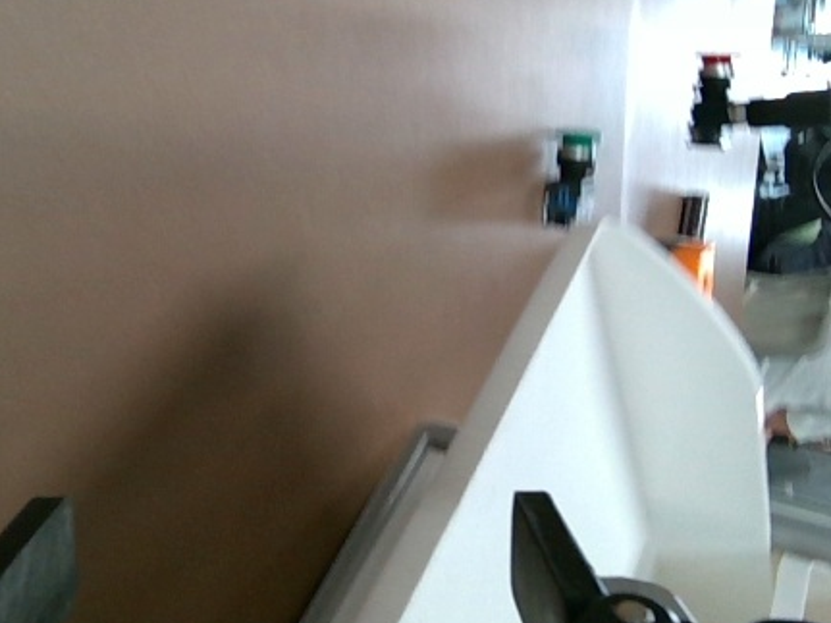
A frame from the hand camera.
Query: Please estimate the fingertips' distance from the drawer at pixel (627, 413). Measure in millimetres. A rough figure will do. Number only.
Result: 259
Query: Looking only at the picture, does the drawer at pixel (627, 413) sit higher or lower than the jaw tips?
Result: higher
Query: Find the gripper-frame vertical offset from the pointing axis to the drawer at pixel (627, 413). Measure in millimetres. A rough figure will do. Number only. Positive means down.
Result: 48
